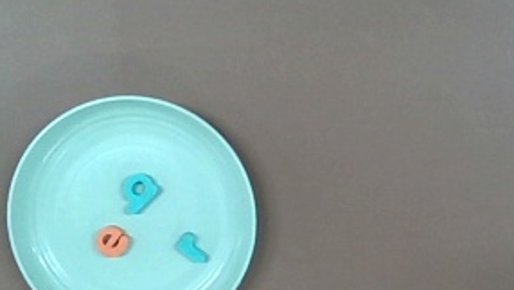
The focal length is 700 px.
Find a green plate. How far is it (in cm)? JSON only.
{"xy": [130, 218], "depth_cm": 57.5}
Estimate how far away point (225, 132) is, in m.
0.567
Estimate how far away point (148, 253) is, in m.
0.581
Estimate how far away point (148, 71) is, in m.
0.558
